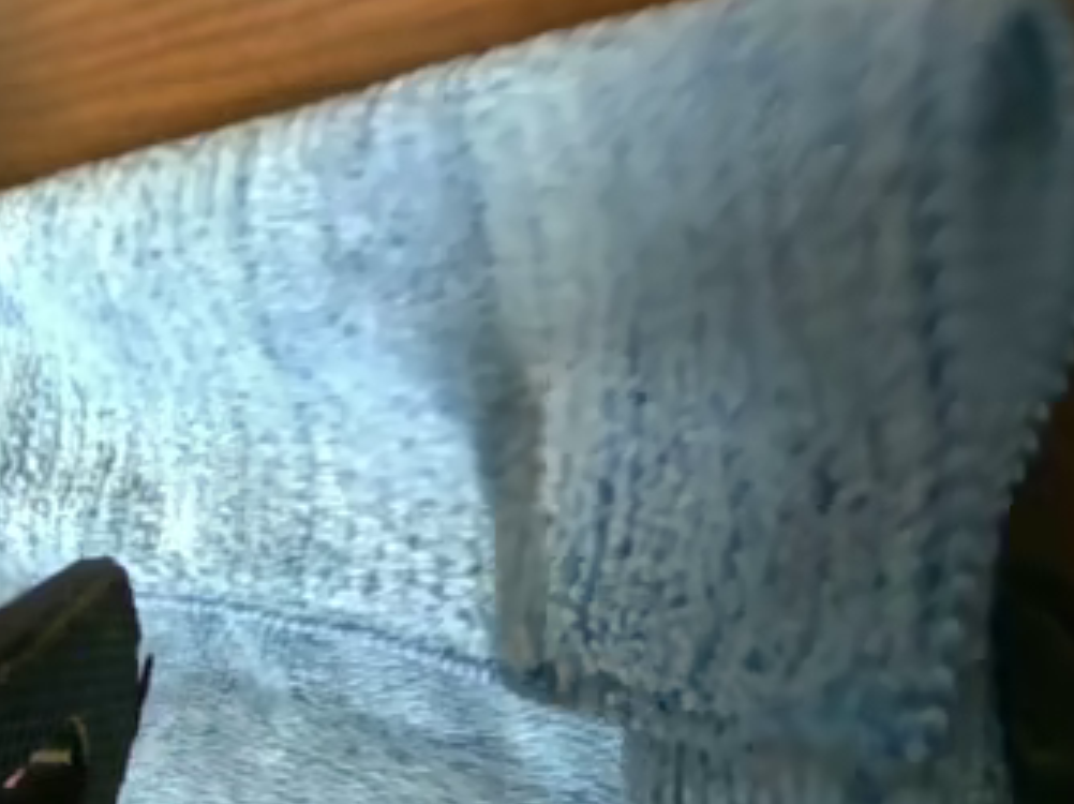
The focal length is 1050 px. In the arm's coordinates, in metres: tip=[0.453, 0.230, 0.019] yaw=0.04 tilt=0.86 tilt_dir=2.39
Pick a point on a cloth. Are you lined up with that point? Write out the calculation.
Cloth: at (522, 368)
Where the gripper would land, going straight down: (587, 625)
Gap right in the image: about -0.011 m
Gap up in the image: about 0.024 m
Image right, in the arm's axes = (cos(yaw), sin(yaw)) = (cos(0.04), sin(0.04)) = (0.999, 0.040)
Image up, in the arm's axes = (-sin(yaw), cos(yaw)) = (-0.040, 0.999)
Move = gap right * image right + gap up * image up = -0.011 * (0.999, 0.040) + 0.024 * (-0.040, 0.999) = (-0.012, 0.024) m
New position = tip + move = (0.453, 0.230) + (-0.012, 0.024) = (0.441, 0.254) m
Distance to move = sqrt((-0.012)^2 + 0.024^2) = 0.027 m
Lined up (within 0.02 m)? 0.027 >= 0.02, so no
